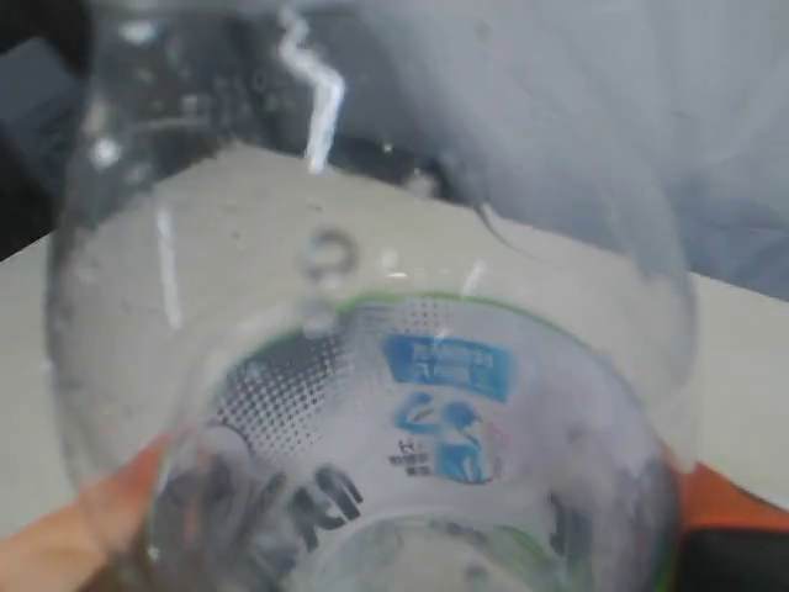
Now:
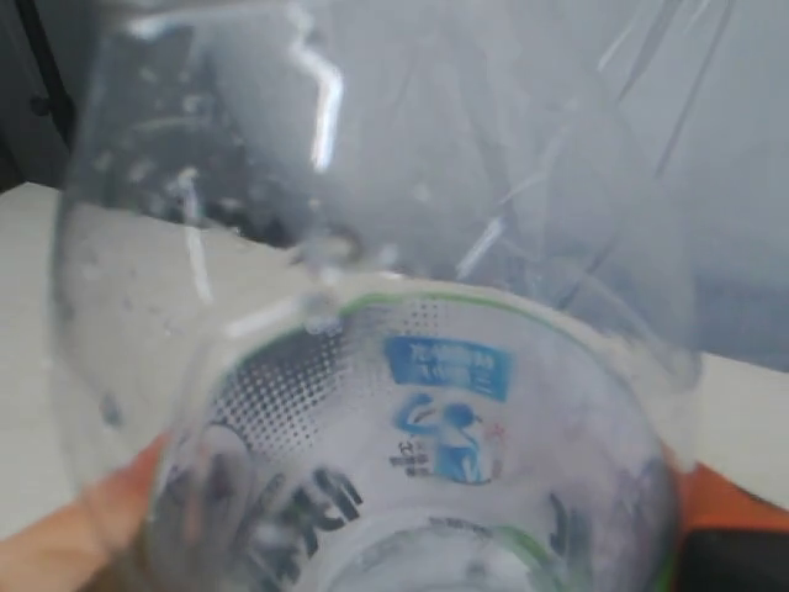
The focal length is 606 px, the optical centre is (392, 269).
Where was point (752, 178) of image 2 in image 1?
out of view
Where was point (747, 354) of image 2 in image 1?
out of view
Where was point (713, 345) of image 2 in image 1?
out of view
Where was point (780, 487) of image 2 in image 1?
out of view
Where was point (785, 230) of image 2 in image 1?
out of view
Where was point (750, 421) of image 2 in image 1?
out of view
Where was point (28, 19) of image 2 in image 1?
out of view
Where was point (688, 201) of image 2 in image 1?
out of view
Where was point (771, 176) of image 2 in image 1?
out of view
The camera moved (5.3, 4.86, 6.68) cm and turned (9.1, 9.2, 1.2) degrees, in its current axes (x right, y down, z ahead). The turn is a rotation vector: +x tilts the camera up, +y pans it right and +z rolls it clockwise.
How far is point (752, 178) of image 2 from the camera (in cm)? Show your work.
In image 1: out of view, so can't triangulate
Depth ≈ 36.2 cm
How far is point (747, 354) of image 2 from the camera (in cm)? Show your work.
In image 1: out of view, so can't triangulate
Depth ≈ 42.0 cm
